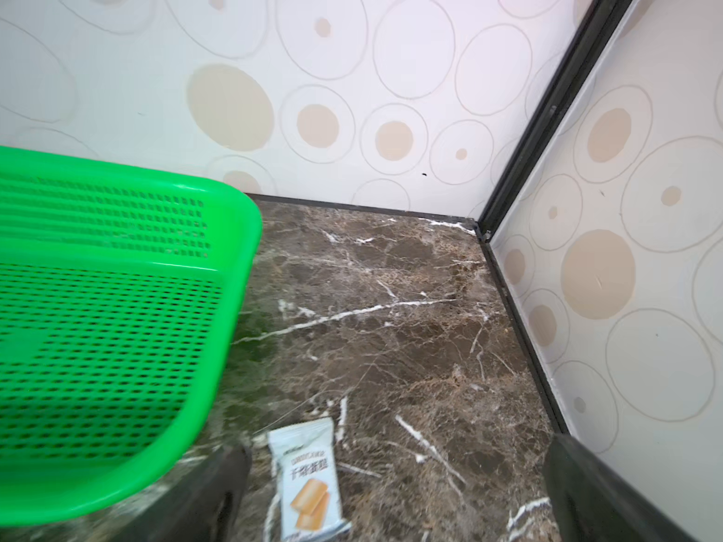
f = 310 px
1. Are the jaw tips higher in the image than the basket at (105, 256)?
no
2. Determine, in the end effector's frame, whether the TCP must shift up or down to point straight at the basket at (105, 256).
down
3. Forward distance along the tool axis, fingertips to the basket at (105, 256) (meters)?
0.243 m
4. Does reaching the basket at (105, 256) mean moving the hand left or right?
left
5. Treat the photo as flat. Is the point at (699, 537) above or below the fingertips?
below
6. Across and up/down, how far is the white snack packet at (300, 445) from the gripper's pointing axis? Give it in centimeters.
left 8.7 cm, down 15.5 cm
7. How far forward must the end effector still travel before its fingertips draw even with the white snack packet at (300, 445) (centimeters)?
11.7 cm
